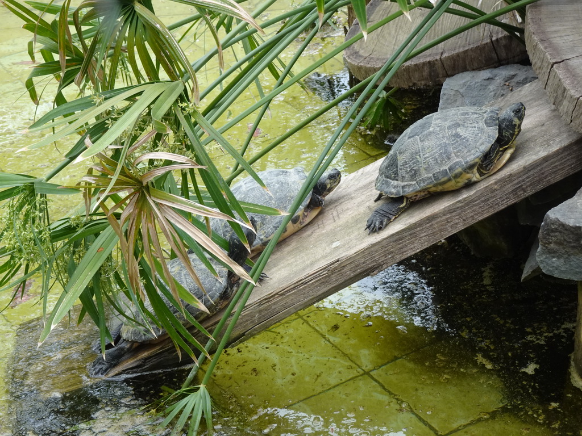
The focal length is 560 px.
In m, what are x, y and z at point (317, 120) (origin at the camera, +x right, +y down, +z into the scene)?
(0.22, -0.81, 4.69)

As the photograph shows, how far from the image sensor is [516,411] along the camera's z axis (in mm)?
2191

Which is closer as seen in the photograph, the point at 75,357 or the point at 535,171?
the point at 535,171

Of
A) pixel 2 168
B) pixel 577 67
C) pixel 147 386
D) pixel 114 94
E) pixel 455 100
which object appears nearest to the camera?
pixel 114 94

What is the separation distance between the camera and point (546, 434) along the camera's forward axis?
81.6 inches

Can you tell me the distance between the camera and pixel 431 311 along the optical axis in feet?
9.17

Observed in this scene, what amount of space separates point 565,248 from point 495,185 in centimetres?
38

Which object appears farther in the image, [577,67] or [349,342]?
[349,342]

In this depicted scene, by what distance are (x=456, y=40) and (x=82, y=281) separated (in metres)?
2.51

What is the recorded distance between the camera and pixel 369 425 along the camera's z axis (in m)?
2.25

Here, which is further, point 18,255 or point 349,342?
point 349,342

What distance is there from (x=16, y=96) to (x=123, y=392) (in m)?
4.15

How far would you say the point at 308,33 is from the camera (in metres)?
5.99

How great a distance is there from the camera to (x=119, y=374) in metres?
2.57

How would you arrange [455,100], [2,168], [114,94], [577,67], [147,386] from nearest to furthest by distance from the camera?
1. [114,94]
2. [577,67]
3. [147,386]
4. [455,100]
5. [2,168]

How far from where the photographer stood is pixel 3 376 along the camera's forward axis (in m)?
2.65

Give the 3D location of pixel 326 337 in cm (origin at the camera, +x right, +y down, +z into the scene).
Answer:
(17, 59, 276)

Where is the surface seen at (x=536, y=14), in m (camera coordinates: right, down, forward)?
(1.07, -0.89, 2.46)

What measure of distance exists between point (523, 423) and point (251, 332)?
1.10 meters

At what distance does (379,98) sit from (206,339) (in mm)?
2371

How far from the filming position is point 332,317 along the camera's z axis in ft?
9.48

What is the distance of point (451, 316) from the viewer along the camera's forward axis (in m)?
2.74

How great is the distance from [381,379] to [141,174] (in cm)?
150
